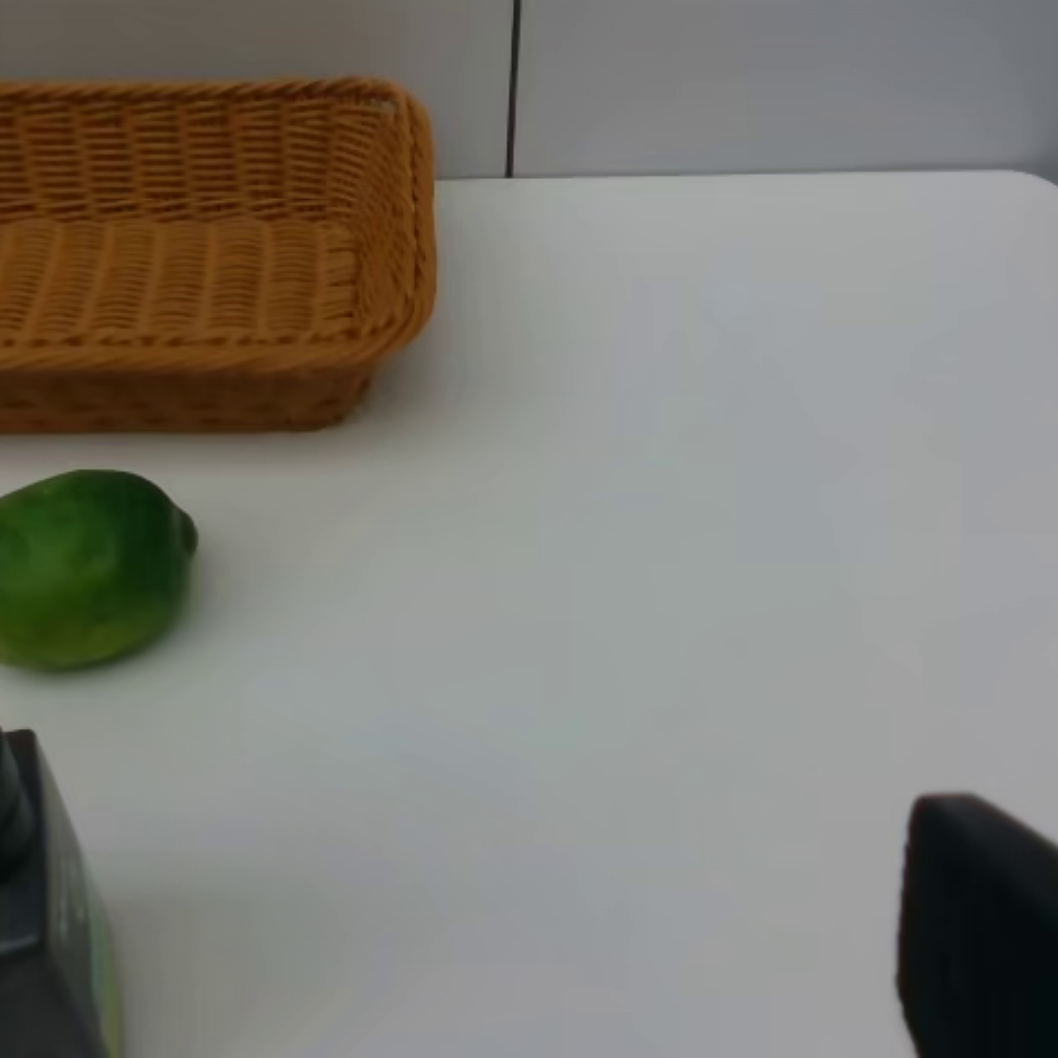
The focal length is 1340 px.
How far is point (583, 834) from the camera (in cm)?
42.8
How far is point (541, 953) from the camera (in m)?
0.401
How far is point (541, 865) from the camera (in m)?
0.421
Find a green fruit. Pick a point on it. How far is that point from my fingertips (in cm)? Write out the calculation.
Where the fingertips would meet: at (430, 869), depth: about 12.0 cm
Green fruit: at (71, 571), depth: about 44.2 cm
Ahead = object depth - fingertip depth = 44.2 - 12.0 = 32.2 cm
Right of the fingertips: about -11.1 cm
Down from the fingertips: about -1.8 cm
Straight-line distance = sqrt(ahead^2 + right^2 + down^2) = sqrt(32.2^2 + (-11.1)^2 + (-1.8)^2) = 34.1 cm
